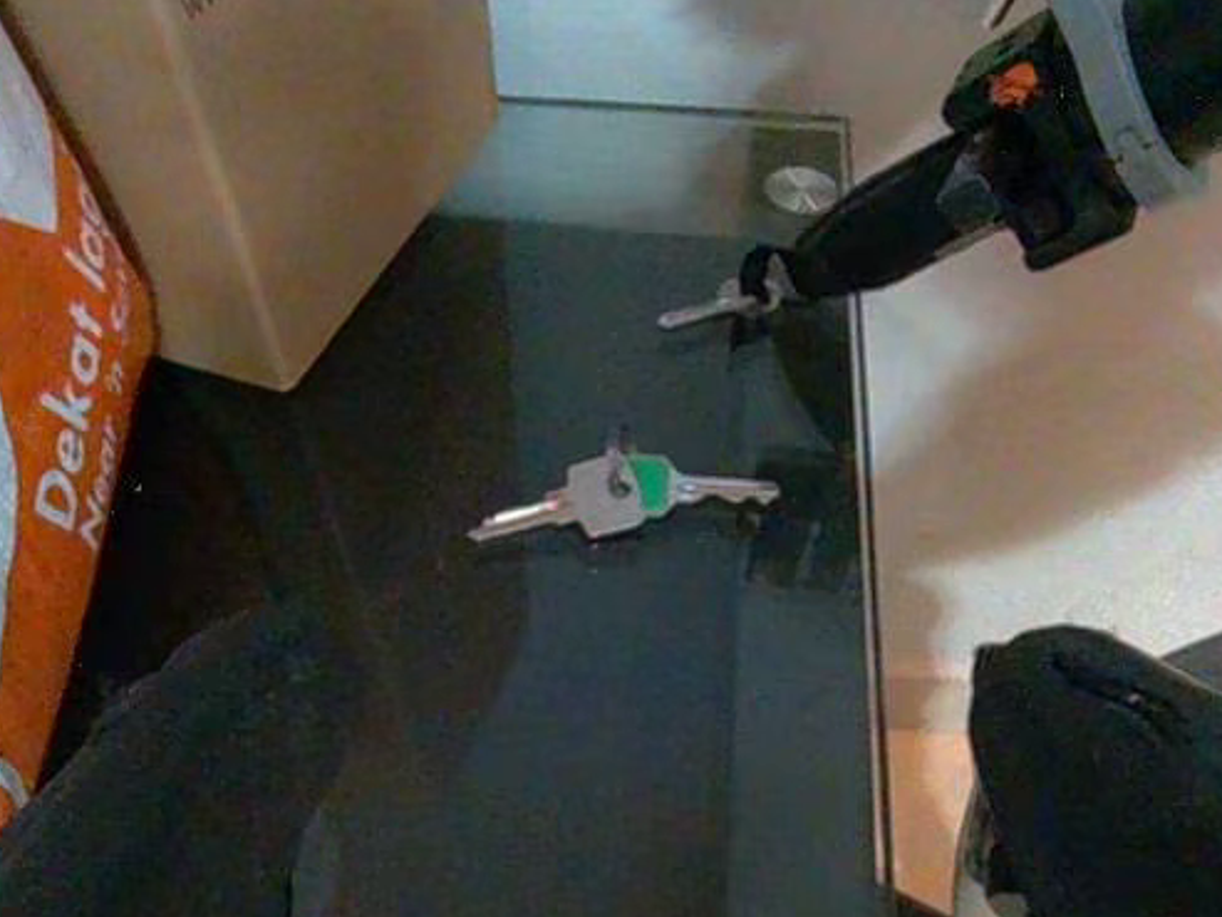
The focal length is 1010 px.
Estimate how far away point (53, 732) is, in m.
0.278
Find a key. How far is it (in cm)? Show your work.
Location: (598, 496)
Opposite edges: (469, 535), (638, 487)
Size in pixels = √((638 - 469)² + (535 - 487)²) = 176 px
Real size ≈ 5.4 cm
Distance = focal length × real size / size in pixels = 1010 × 5.4 / 176 = 31.0 cm
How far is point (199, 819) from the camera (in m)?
0.071
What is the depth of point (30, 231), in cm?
24.2
